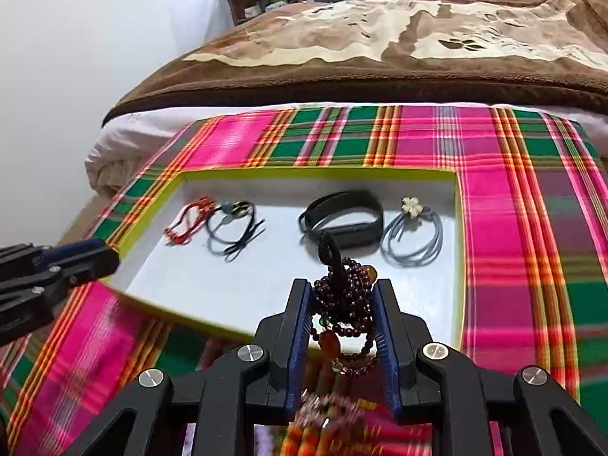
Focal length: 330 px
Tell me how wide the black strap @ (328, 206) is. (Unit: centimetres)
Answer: 6.8 centimetres
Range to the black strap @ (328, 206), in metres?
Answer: 0.269 metres
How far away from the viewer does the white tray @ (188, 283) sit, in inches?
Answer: 9.7 inches
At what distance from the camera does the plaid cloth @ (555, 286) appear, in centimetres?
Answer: 18.7 centimetres
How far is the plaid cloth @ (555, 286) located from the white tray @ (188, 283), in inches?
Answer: 11.1 inches
